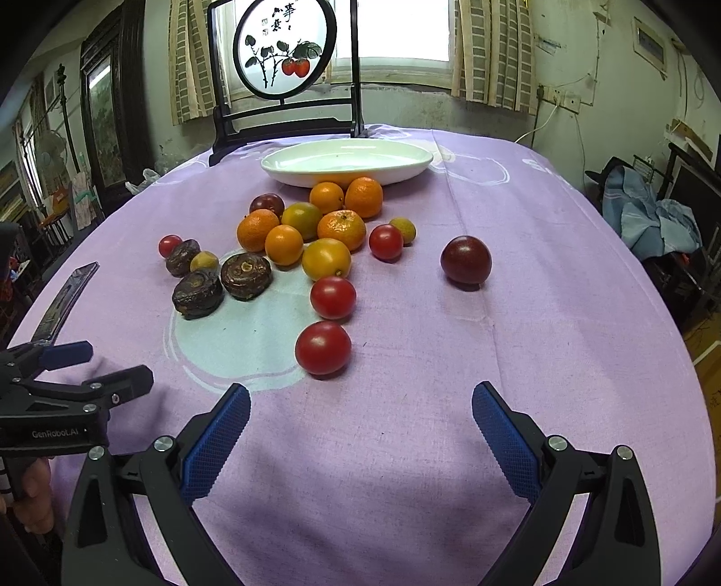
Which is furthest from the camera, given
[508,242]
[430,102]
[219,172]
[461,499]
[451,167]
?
[430,102]

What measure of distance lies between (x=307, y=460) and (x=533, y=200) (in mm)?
412

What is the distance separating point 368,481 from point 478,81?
3.486 ft

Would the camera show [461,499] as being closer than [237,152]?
Yes

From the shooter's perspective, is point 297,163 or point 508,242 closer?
point 508,242

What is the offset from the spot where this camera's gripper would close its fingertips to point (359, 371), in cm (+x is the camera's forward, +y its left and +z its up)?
(3.5, 0.3, -0.2)

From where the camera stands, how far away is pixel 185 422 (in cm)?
13.6

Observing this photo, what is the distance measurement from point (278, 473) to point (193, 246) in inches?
9.01

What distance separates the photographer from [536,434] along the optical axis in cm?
7.0

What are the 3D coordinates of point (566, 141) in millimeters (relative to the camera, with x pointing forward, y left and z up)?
(815, -908, 737)

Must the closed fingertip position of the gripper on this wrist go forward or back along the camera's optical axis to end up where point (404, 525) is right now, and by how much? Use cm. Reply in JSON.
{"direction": "back", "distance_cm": 2.8}

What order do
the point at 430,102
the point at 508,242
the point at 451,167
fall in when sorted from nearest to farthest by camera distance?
the point at 508,242, the point at 451,167, the point at 430,102

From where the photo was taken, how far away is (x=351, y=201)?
0.904 ft

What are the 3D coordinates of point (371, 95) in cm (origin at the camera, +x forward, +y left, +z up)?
(91.8, -3.9, 88.5)

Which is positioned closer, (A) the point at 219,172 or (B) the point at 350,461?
(B) the point at 350,461

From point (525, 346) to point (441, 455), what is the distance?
98mm

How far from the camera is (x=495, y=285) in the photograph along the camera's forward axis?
8.41 inches

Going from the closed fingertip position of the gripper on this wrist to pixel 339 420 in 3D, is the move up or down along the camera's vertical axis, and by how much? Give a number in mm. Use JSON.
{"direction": "down", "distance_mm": 25}

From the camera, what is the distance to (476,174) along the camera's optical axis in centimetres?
37.9

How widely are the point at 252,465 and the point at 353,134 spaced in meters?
0.558

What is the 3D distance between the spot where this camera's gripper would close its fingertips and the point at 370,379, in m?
0.032

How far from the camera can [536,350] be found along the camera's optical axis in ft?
0.544

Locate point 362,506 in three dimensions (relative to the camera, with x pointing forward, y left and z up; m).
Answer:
(0.109, 0.000, -0.097)

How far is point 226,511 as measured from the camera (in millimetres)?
102

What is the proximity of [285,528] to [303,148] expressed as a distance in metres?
0.522

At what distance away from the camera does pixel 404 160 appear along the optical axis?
40.6cm

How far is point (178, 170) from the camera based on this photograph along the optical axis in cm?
49.3
